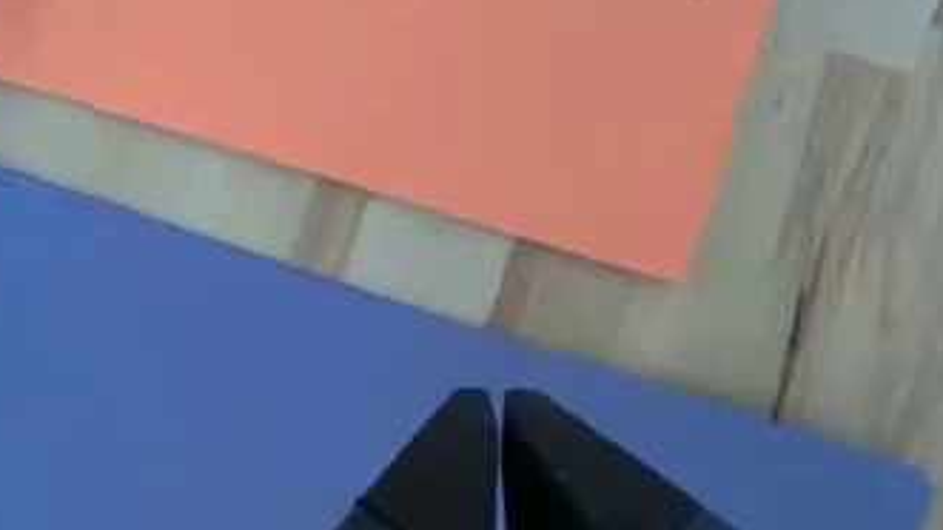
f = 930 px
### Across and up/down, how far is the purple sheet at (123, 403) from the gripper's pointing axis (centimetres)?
Left: 9.9 centimeters and down: 7.2 centimeters.

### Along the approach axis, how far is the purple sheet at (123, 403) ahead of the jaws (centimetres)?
14.8 centimeters.

